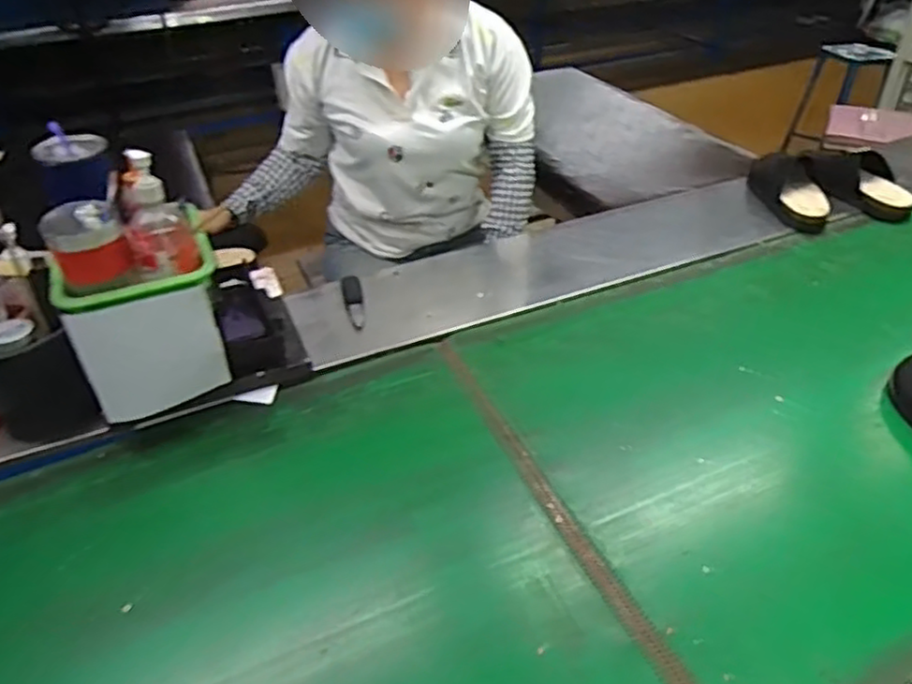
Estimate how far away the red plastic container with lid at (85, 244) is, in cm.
90.0
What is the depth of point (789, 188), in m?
1.462
